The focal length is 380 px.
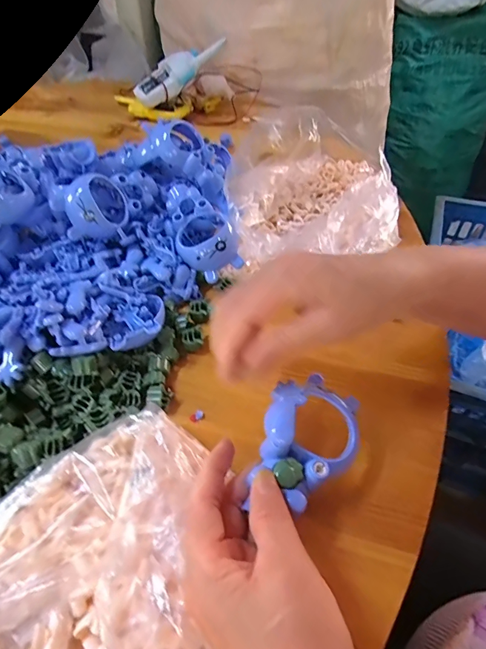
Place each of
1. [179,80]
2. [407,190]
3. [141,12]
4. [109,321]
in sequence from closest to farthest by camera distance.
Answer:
[109,321], [179,80], [141,12], [407,190]

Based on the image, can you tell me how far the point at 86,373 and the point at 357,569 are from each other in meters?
0.220

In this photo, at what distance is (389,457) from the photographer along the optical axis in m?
0.261

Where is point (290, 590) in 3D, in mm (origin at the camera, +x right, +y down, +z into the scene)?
(20, 110, 159)

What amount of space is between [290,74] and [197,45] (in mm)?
183

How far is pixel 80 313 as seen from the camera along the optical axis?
1.003ft

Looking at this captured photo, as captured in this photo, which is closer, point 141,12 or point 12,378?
point 12,378

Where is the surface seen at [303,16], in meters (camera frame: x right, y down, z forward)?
(0.101, -0.512, 0.640)

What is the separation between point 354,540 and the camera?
0.758 ft

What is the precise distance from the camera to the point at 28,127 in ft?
2.326

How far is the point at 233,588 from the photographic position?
6.47 inches

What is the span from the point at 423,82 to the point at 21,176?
133.9 centimetres

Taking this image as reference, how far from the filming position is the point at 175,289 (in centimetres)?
35.3

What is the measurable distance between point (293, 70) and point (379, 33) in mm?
174

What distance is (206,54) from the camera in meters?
0.651

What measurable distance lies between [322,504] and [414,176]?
141.3cm

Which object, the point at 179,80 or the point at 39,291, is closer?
the point at 39,291

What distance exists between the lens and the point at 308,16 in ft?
2.093

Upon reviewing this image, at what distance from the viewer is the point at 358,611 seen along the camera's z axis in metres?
0.209

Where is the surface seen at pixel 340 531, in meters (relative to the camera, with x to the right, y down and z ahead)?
(0.060, 0.126, 0.235)

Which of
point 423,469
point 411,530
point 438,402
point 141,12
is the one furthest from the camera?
point 141,12

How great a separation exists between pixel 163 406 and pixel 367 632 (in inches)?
7.23

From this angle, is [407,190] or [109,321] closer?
[109,321]
